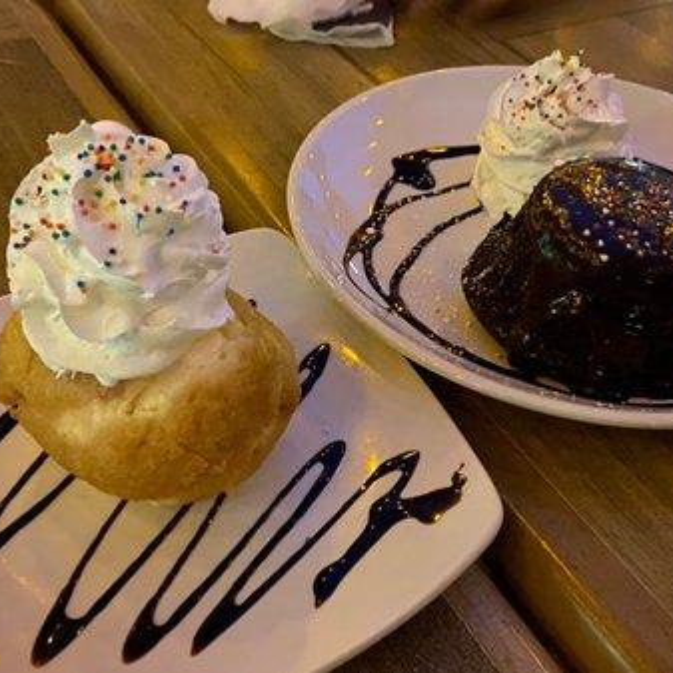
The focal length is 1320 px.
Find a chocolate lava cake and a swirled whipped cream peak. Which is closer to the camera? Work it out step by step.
Chocolate lava cake: at (604, 280), depth ≈ 41.3 cm
Swirled whipped cream peak: at (116, 254), depth ≈ 35.4 cm
Depths: 35.4 < 41.3
Closer: swirled whipped cream peak
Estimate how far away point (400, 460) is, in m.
0.389
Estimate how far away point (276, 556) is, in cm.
36.8
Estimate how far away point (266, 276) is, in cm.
44.5
